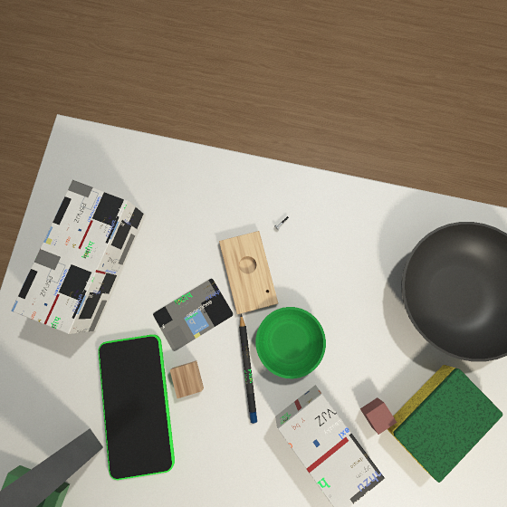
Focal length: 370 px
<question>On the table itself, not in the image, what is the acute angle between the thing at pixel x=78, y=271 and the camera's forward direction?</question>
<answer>25 deg</answer>
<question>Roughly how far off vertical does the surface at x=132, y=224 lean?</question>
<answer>0 deg</answer>
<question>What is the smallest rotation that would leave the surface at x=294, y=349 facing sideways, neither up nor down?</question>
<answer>90 deg</answer>
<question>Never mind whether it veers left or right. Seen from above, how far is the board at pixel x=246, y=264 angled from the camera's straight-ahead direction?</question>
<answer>10 deg</answer>
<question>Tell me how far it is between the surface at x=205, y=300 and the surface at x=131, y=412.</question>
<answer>15.5 cm</answer>
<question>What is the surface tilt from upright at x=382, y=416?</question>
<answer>90 deg</answer>
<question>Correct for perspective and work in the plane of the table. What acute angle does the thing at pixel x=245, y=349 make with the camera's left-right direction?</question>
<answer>83 deg</answer>
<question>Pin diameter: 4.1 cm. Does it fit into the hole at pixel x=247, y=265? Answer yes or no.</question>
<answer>no</answer>
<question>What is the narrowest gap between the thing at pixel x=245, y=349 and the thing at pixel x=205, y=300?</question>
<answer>1.0 cm</answer>
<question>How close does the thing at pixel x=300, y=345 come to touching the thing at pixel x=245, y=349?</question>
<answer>1.6 cm</answer>
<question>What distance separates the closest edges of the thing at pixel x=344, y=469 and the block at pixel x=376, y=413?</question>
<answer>2.3 cm</answer>
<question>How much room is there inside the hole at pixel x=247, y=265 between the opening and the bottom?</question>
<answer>0.7 cm</answer>
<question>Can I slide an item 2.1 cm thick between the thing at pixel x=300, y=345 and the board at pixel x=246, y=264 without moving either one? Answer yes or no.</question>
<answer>no</answer>
